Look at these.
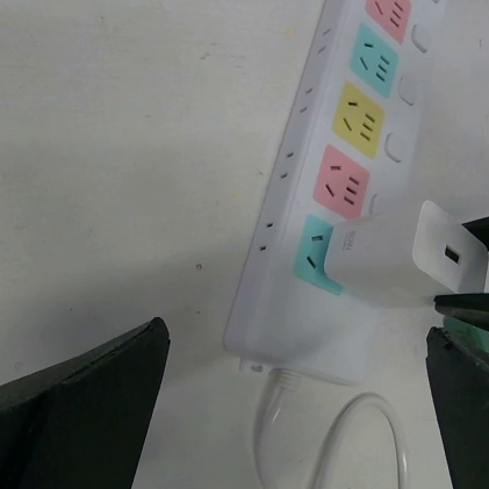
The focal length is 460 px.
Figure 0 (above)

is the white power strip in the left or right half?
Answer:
right
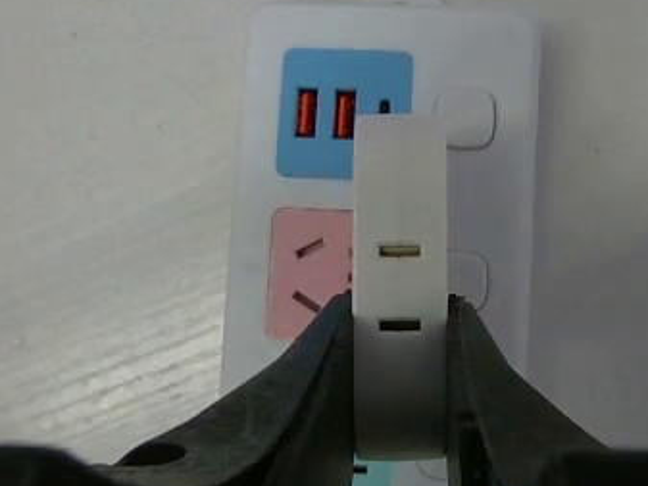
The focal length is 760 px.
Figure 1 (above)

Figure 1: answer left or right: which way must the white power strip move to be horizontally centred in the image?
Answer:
left
